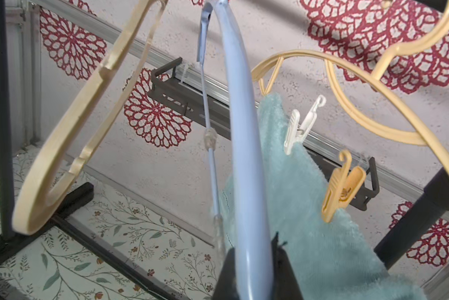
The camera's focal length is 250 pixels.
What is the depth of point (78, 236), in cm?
58.9
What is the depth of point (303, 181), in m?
0.273
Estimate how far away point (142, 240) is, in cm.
66.8
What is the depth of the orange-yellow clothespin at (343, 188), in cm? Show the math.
Actual size ≈ 2.8 cm
Edge pixels: (328, 183), (356, 193)
Apparent size = √((356 − 328)² + (193 − 183)²) = 30 px
Depth = focal length × actual size ÷ apparent size = 250 × 2.8 ÷ 30 = 23.3 cm
